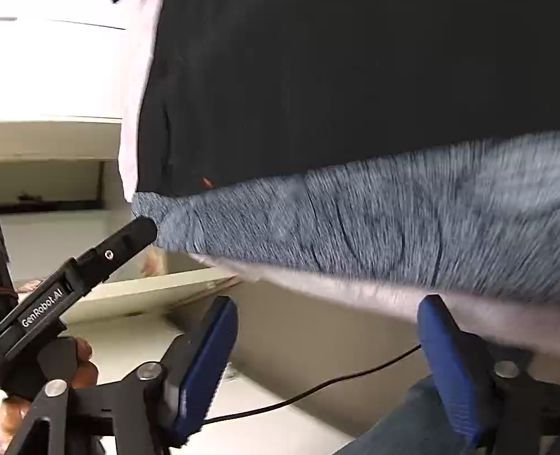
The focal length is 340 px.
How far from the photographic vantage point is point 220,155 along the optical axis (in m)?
0.210

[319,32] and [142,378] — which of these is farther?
[319,32]

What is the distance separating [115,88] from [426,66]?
124.0 centimetres

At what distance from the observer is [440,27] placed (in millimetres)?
117

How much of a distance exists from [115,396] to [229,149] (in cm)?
16.2

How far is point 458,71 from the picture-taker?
11.5 centimetres

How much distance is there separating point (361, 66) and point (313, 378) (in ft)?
3.498

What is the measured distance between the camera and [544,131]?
0.304 feet

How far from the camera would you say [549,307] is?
97 millimetres

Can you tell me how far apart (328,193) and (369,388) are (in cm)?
87.7

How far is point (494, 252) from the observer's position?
11.4 centimetres

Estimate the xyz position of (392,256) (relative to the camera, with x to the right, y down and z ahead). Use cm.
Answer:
(4.9, 1.3, 14.7)

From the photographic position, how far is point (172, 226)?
0.251 metres

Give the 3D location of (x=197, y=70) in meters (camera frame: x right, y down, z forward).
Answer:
(-0.063, -0.112, 0.227)

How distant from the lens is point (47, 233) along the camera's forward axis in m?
2.334

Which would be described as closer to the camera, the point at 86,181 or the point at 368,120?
the point at 368,120

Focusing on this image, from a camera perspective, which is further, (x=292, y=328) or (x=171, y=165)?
(x=292, y=328)
